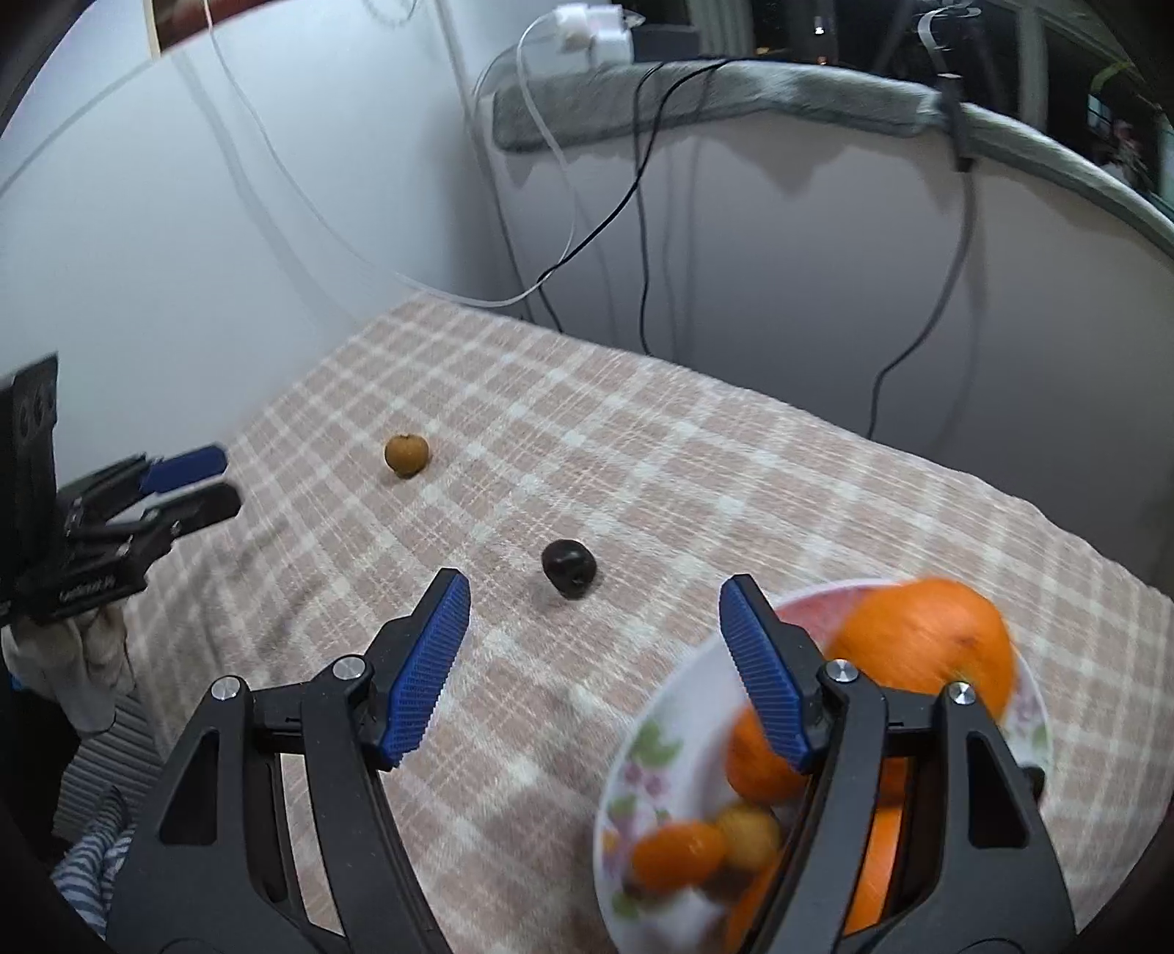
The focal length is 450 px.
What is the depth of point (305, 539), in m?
0.246
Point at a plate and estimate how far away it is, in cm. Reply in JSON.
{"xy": [666, 773], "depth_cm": 12.4}
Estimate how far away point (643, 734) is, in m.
0.127
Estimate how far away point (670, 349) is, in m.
0.493
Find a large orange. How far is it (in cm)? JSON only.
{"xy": [760, 776], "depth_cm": 10.7}
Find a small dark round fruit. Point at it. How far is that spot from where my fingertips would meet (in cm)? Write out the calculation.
Where the fingertips would meet: pixel (595, 588), depth ≈ 12.9 cm
Small dark round fruit: pixel (569, 564), depth ≈ 18.9 cm
Forward = object depth - fingertip depth = 18.9 - 12.9 = 6.0 cm
Right of the fingertips ≈ -1.1 cm
Down from the fingertips ≈ 0.6 cm
Total distance = √(forward² + right² + down²) = √(6.0² + (-1.1)² + 0.6²) = 6.1 cm
